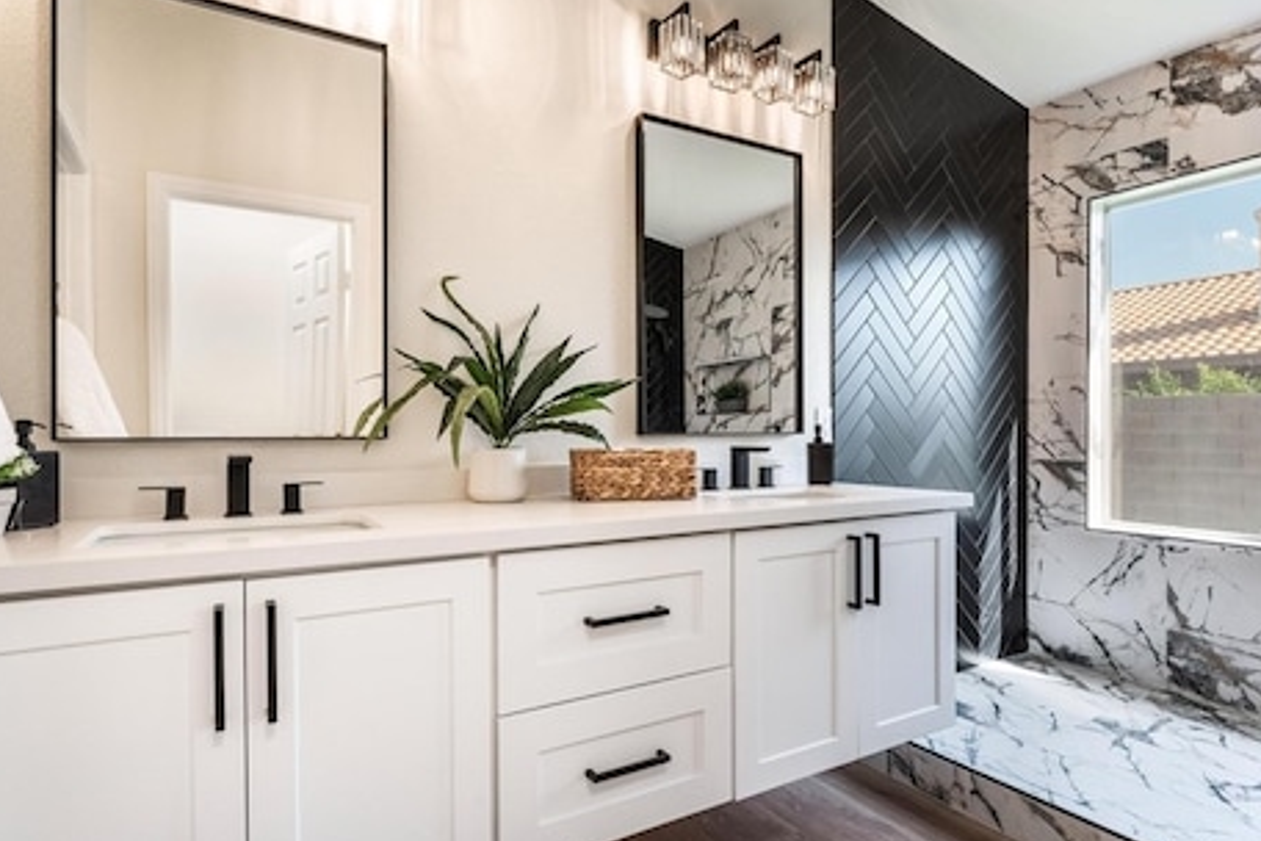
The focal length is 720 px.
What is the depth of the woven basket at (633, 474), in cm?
176.4
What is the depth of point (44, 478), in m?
1.29
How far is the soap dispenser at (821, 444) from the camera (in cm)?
238.7
